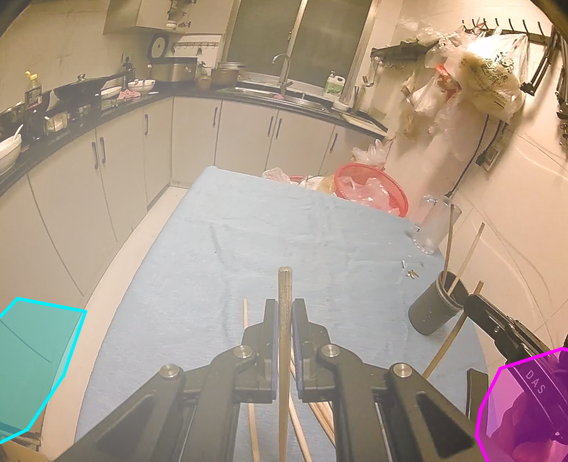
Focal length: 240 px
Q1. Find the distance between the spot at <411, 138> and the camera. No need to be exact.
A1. about 99 centimeters

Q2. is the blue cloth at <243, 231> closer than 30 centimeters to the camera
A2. no

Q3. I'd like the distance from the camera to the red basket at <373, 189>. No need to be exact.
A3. about 80 centimeters

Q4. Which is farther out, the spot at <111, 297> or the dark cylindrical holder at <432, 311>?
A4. the spot at <111, 297>

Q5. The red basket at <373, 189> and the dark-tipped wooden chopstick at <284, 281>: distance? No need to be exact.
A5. about 78 centimeters

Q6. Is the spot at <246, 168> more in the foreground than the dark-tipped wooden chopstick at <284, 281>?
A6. no

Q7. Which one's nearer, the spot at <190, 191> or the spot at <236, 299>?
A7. the spot at <236, 299>

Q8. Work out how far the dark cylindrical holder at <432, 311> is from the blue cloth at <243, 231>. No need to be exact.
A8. about 37 centimeters

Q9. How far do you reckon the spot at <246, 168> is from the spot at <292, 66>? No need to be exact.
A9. about 101 centimeters

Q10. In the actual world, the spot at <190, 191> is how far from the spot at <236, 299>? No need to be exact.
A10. about 29 centimeters

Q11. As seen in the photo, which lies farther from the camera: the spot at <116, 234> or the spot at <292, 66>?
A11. the spot at <292, 66>

